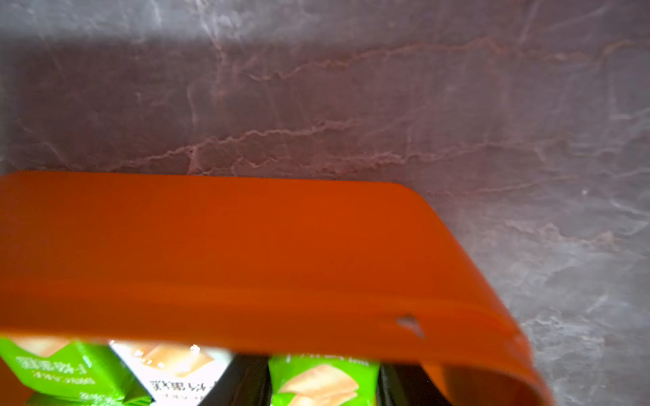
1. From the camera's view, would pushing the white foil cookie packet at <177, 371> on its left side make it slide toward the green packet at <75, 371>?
no
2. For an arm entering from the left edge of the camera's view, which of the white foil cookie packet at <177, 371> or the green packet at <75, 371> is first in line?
the green packet
